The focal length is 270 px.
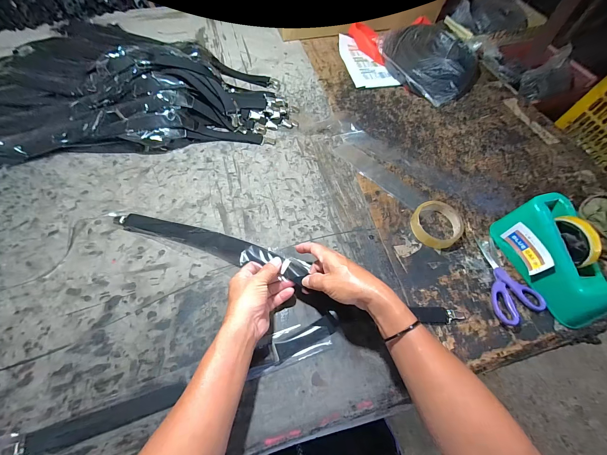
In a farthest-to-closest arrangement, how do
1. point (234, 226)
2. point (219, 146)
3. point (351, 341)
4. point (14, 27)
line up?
point (14, 27)
point (219, 146)
point (234, 226)
point (351, 341)

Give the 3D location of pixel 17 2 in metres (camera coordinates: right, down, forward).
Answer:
(-0.787, -0.619, 0.755)

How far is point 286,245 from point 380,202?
217 millimetres

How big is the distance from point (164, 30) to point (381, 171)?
805mm

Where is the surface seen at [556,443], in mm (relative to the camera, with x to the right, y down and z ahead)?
(913, 782, 990)

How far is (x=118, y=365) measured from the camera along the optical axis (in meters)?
0.400

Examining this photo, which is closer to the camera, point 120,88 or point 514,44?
point 120,88

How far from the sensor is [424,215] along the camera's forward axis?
54.6cm

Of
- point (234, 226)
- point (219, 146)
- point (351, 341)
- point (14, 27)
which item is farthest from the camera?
point (14, 27)

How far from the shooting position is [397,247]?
0.514 metres

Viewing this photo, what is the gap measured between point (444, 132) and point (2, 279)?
92.5 centimetres

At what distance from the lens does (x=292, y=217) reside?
0.539 meters

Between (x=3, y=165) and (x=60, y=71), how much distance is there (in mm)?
249

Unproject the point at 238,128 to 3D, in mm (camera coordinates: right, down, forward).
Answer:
(-151, -232, 640)

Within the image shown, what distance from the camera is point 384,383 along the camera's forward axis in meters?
0.398

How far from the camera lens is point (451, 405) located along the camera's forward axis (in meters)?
0.293

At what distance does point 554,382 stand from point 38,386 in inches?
61.78

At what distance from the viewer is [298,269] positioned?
0.442 meters

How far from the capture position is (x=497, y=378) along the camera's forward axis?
107.5 cm

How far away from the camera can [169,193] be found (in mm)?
557

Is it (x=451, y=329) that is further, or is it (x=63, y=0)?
(x=63, y=0)

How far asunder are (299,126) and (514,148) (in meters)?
0.504
